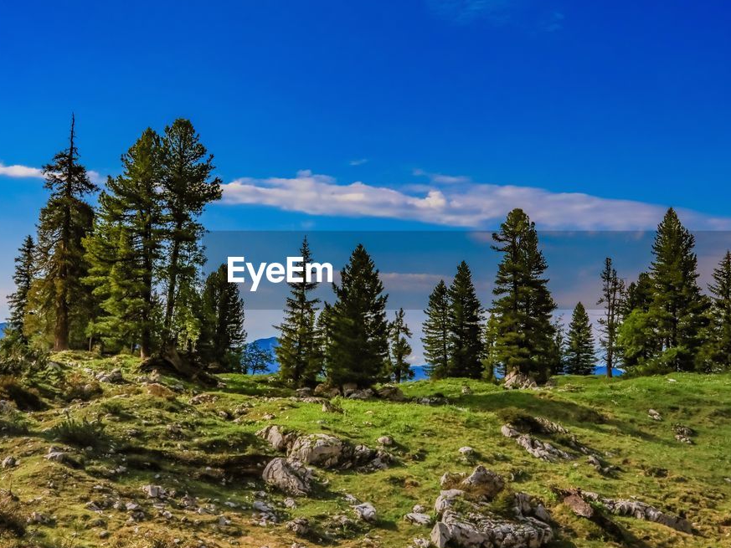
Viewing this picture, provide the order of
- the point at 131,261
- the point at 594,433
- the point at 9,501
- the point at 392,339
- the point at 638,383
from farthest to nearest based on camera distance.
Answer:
1. the point at 392,339
2. the point at 638,383
3. the point at 131,261
4. the point at 594,433
5. the point at 9,501

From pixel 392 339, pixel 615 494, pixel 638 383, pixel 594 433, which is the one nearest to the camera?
pixel 615 494

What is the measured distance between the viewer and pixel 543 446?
25.7m

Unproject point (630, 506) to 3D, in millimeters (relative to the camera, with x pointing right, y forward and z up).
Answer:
(9402, 20347, -8259)

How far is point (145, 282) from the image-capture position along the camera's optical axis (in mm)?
38702

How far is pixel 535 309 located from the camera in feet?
172

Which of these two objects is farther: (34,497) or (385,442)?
(385,442)

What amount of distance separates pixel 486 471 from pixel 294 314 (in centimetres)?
3326

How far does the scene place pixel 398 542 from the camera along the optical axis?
52.1ft

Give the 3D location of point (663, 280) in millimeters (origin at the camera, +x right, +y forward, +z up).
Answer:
(31720, 60968, -729)

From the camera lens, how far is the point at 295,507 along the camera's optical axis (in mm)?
17664

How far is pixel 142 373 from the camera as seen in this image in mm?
34749

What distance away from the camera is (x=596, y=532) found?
58.4 ft

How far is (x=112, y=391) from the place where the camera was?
28.8m

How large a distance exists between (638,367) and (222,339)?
45820 mm

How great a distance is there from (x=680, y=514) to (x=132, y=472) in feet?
62.8

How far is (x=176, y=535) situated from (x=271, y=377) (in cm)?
3651

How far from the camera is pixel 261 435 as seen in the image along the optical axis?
23.4m

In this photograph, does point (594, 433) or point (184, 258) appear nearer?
point (594, 433)

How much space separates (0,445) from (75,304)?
28.4 m

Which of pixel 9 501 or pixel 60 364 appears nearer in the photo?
pixel 9 501

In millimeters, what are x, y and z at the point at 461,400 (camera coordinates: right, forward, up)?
(6435, 38348, -8485)

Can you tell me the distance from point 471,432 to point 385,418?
4.23 metres
